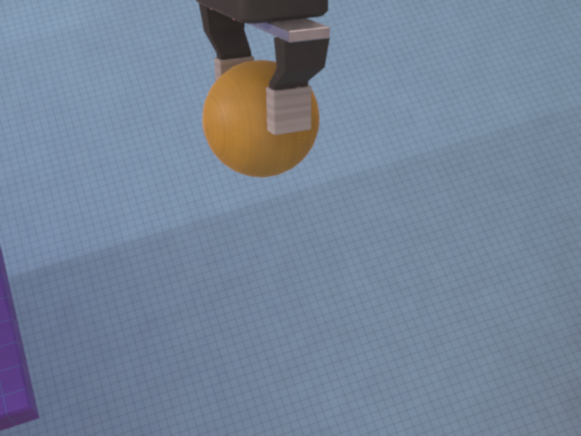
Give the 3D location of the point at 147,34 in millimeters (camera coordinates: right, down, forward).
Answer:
(-257, -330, 1690)

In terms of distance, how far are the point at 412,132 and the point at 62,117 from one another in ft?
1.957

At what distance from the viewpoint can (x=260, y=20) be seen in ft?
1.612

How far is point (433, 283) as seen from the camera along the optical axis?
1.457 metres

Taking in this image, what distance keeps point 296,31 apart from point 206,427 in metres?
0.966

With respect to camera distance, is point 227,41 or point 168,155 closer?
point 227,41

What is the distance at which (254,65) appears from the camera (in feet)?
1.771

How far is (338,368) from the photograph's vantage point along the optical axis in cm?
139.1

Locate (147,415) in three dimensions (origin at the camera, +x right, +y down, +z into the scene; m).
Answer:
(-0.206, 0.285, 1.357)

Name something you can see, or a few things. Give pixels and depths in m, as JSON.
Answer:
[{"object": "ball", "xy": [248, 123], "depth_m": 0.525}]

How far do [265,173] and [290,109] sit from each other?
5.0 centimetres

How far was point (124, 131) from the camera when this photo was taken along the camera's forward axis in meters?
1.591

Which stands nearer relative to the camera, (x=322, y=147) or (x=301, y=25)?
(x=301, y=25)

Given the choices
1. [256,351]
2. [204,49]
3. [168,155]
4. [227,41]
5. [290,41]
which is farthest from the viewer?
[204,49]

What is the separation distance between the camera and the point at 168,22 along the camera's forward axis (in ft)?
5.586

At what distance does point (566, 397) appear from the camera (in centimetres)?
137.0

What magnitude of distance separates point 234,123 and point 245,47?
0.075 meters

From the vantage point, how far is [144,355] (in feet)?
4.594
